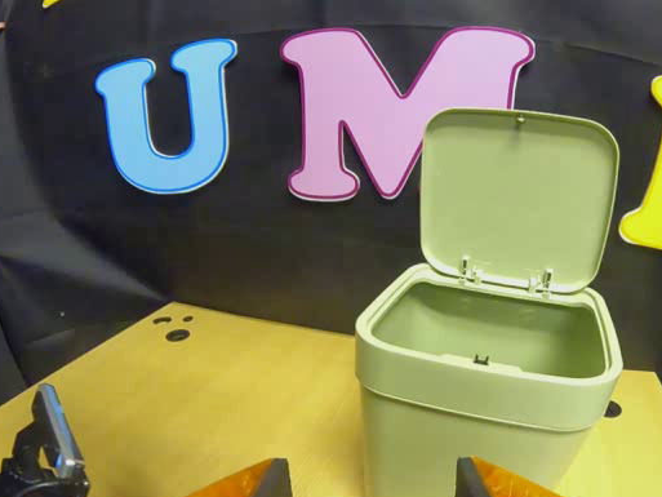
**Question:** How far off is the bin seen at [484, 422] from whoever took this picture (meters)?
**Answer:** 0.238 m

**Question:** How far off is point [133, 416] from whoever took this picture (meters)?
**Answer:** 0.553 m

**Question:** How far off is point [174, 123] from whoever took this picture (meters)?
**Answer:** 0.656 m

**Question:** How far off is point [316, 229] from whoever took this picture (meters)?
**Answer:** 0.672 m

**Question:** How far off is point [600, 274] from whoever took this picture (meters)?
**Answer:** 0.522 m

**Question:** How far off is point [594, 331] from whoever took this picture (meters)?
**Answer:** 0.300 m

